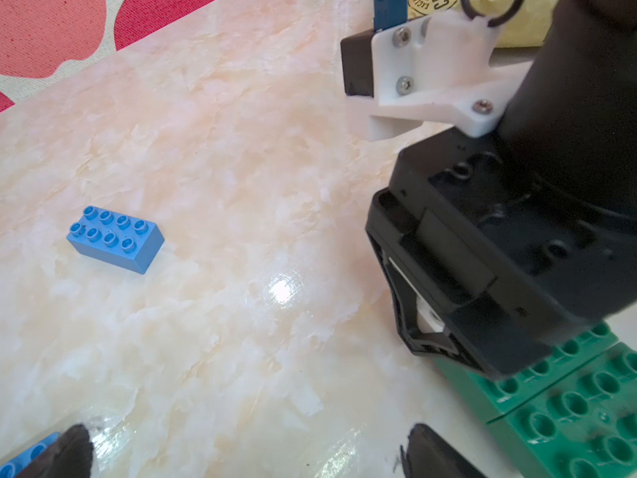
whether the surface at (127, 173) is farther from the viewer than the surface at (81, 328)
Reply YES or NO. YES
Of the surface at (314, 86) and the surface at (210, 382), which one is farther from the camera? the surface at (314, 86)
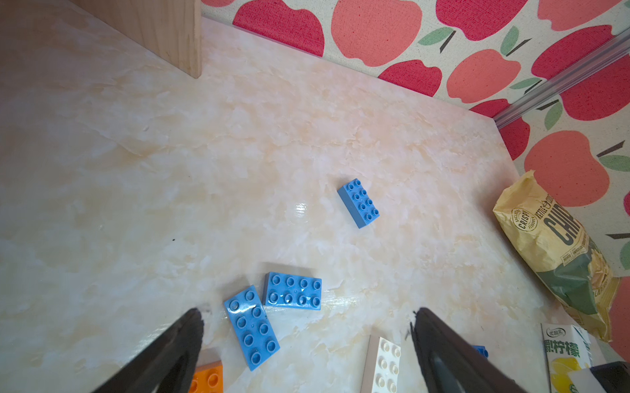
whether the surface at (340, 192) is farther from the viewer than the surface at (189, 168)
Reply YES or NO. YES
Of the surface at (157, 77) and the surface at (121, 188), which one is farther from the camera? the surface at (157, 77)
